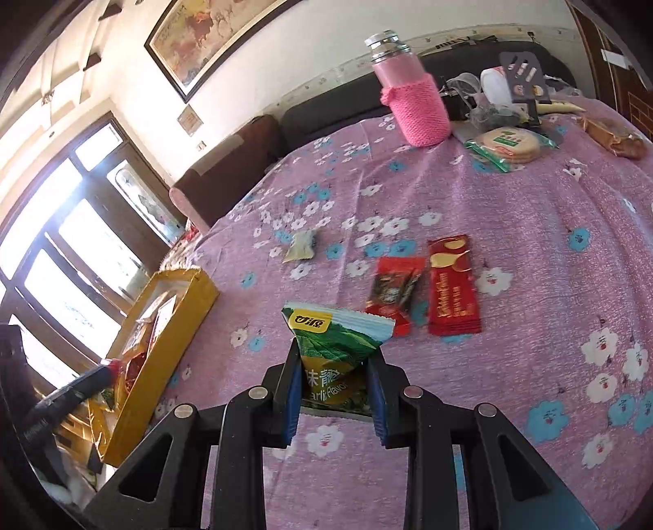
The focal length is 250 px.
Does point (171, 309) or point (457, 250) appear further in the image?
point (171, 309)

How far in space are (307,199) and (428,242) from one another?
21.4cm

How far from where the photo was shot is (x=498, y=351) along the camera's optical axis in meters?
0.119

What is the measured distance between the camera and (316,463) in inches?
4.98

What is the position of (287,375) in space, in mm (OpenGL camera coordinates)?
(-17, -37, -91)

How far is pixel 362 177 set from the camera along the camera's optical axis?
316 millimetres

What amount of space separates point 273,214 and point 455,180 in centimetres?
27.0

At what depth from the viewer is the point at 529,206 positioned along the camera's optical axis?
0.159 metres

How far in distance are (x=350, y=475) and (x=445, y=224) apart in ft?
0.671

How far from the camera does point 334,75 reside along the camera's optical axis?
1252 mm

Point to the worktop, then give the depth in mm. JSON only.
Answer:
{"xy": [531, 244], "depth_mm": 142}

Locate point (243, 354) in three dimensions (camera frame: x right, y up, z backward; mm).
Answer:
(-87, -72, -224)

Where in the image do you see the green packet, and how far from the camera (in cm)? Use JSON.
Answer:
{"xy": [336, 347], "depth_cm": 10.2}

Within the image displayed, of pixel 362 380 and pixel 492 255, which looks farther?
pixel 492 255

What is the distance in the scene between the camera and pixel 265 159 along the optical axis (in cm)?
159.3

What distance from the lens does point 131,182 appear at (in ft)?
7.521

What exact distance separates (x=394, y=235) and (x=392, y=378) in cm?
16.0

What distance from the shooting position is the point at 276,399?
0.078m
